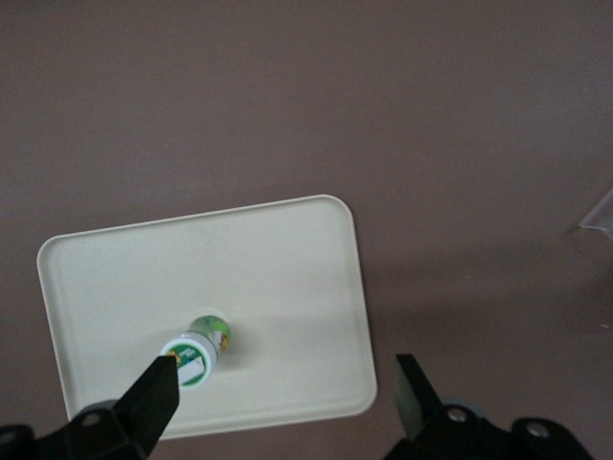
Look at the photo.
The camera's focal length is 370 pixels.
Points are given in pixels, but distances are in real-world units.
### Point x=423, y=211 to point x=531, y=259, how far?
0.140 metres.

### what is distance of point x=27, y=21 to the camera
0.429 metres.

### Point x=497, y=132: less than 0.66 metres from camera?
Yes.

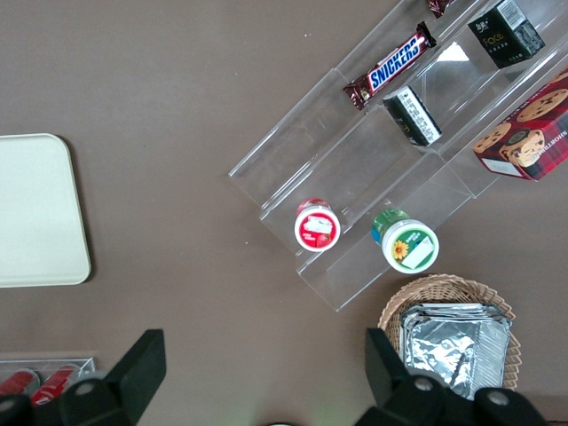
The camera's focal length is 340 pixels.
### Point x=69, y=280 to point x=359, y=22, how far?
0.658 metres.

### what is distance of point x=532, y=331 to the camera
0.615 metres.

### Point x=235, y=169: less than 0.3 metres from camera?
No.

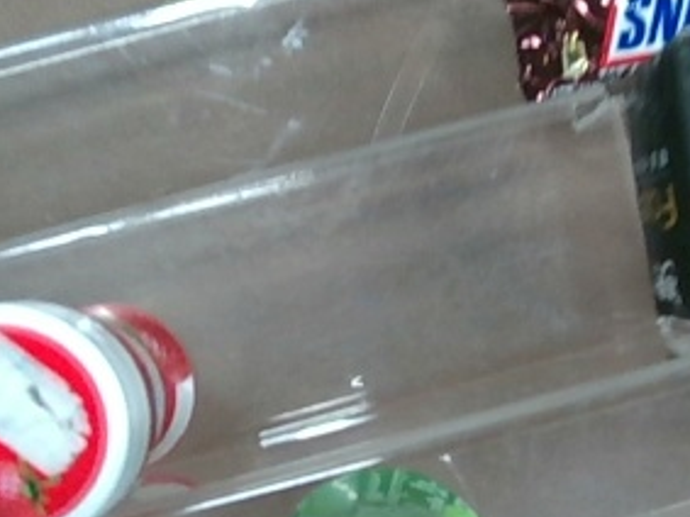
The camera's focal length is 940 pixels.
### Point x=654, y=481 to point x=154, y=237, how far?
0.222 metres.

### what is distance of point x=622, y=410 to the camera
0.223 metres.

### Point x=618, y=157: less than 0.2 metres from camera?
No.

